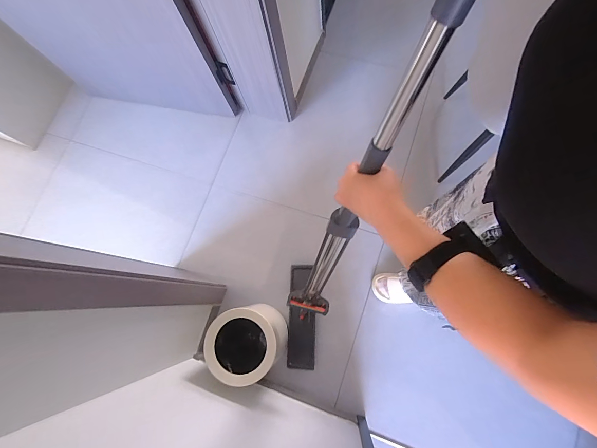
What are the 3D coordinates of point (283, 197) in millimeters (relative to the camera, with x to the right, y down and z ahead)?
(-69, -124, 1429)

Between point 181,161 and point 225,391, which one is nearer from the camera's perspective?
point 225,391

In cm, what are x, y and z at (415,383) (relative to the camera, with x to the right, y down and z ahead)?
(47.6, 64.8, 127.0)

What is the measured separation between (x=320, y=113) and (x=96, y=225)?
1.244 meters

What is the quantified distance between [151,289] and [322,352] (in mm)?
748

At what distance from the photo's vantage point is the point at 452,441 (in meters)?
1.173

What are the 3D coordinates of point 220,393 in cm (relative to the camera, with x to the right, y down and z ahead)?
(-24.7, 53.5, 98.3)

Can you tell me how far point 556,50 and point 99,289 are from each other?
733 millimetres

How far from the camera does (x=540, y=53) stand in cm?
24.7

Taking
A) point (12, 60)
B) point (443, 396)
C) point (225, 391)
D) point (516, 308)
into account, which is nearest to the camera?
point (516, 308)

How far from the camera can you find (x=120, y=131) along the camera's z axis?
1630 mm

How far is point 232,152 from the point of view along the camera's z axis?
1.428 m

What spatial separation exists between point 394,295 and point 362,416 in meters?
0.474

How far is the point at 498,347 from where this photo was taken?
269 mm

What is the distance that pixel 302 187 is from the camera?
1453 millimetres

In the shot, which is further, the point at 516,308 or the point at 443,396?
the point at 443,396

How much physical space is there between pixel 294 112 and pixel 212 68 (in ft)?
1.298

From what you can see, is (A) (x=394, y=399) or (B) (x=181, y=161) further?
(B) (x=181, y=161)

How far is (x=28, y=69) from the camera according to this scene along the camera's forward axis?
1.487m

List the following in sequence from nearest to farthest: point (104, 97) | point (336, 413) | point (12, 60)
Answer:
1. point (336, 413)
2. point (12, 60)
3. point (104, 97)

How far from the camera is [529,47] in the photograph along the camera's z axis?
0.815 ft

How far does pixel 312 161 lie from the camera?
1473 mm

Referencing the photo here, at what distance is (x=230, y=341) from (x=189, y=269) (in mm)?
416
